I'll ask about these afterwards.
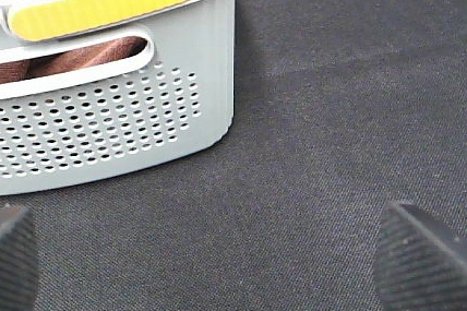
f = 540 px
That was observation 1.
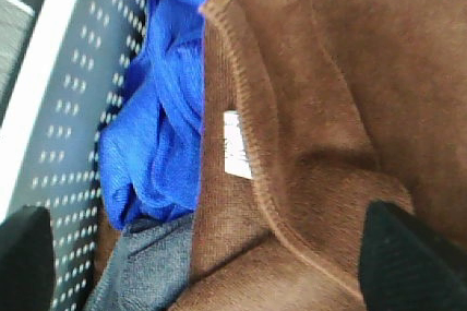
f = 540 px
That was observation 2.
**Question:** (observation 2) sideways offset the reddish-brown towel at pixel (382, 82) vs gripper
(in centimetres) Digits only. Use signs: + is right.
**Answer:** 8.7

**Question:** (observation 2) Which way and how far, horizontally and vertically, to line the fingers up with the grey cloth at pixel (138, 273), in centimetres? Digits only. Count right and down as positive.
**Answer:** (-3.0, 9.4)

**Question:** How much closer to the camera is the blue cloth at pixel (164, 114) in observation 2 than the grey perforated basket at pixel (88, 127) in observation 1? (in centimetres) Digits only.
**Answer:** 9.5

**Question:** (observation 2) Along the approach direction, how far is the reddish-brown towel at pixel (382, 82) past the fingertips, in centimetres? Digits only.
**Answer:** 14.1

